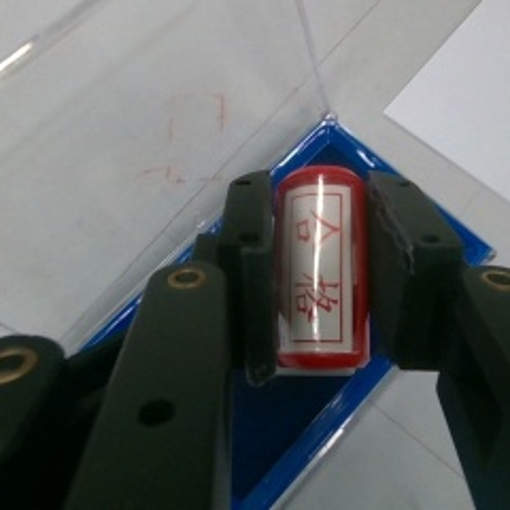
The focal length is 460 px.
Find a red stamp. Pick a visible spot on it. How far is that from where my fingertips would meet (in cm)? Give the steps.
Where the fingertips would meet: at (307, 235), depth ≈ 10.8 cm
Red stamp: at (321, 279), depth ≈ 10.3 cm
Forward = object depth − fingertip depth = 10.3 − 10.8 = -0.5 cm
Right of the fingertips ≈ 0.3 cm
Down from the fingertips ≈ 1.0 cm
Straight-line distance = √(forward² + right² + down²) = √((-0.5)² + 0.3² + 1.0²) = 1.2 cm
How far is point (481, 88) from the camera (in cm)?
20.9
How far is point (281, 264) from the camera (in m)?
0.106
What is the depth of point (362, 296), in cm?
10.5
